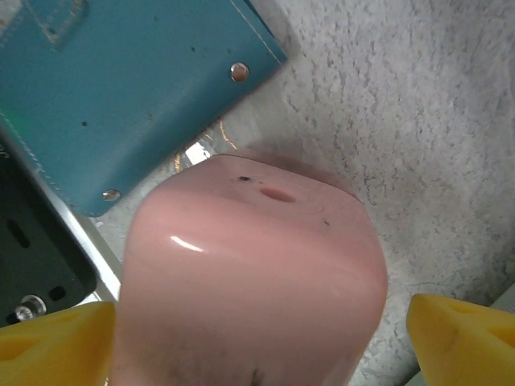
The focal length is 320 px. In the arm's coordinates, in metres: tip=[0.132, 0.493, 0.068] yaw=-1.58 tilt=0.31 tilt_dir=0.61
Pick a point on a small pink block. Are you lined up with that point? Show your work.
Small pink block: at (251, 266)
Going straight down, the gripper lands at: (280, 253)
Error right in the picture ≈ 0.004 m
Error up in the picture ≈ 0.029 m, ignoring height (the point only appears below the landing spot because of the viewpoint)
Picture right, in the arm's axes = (cos(yaw), sin(yaw)) = (cos(-1.58), sin(-1.58)) = (-0.009, -1.000)
Picture up, in the arm's axes = (-sin(yaw), cos(yaw)) = (1.000, -0.009)
Move = error right × picture right + error up × picture up = 0.004 × (-0.009, -1.000) + 0.029 × (1.000, -0.009) = (0.029, -0.004) m
New position = tip + move = (0.132, 0.493) + (0.029, -0.004) = (0.161, 0.489) m
Length of the move = √(0.029² + (-0.004)²) = 0.029 m
Lined up (within 0.02 m)? 0.029 ≥ 0.02, so no
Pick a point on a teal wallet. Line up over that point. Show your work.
Teal wallet: at (137, 80)
Going straight down, the gripper lands at: (280, 253)
Error right in the picture ≈ -0.049 m
Error up in the picture ≈ 0.072 m
Picture right, in the arm's axes = (cos(yaw), sin(yaw)) = (cos(-1.58), sin(-1.58)) = (-0.009, -1.000)
Picture up, in the arm's axes = (-sin(yaw), cos(yaw)) = (1.000, -0.009)
Move = error right × picture right + error up × picture up = -0.049 × (-0.009, -1.000) + 0.072 × (1.000, -0.009) = (0.072, 0.048) m
New position = tip + move = (0.132, 0.493) + (0.072, 0.048) = (0.204, 0.541) m
Length of the move = √(0.072² + 0.048²) = 0.087 m
Lined up already (within 0.02 m)? 0.087 ≥ 0.02, so no
